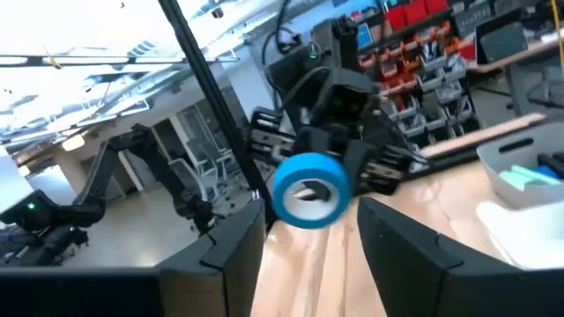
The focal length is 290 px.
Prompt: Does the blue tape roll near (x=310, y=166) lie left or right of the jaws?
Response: Confirmed: right.

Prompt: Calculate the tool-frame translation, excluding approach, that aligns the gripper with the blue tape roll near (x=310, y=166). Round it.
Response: Go 1 cm to the right and 3 cm down.

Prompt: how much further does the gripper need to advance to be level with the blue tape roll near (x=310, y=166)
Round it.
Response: Roughly 11 cm.

